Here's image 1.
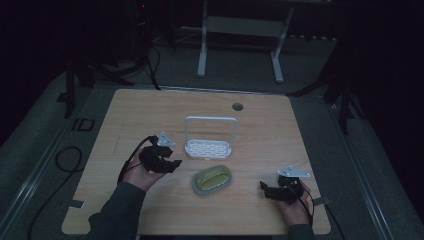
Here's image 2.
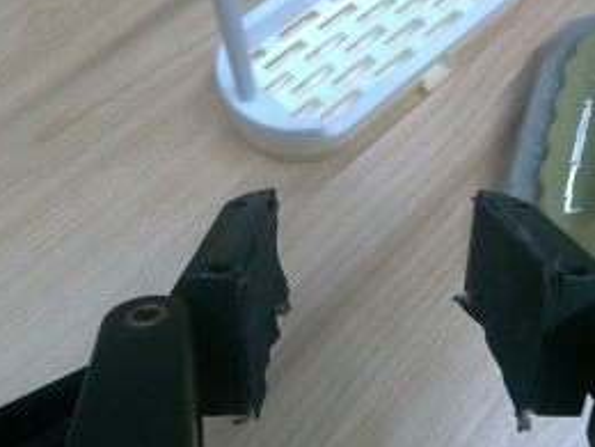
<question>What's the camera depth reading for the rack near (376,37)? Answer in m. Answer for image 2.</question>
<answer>0.224</answer>
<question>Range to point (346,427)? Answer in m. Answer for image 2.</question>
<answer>0.177</answer>
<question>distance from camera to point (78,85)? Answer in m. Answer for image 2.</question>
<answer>0.237</answer>
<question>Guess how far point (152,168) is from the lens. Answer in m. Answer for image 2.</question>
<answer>0.219</answer>
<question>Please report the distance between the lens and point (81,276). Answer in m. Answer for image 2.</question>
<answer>0.204</answer>
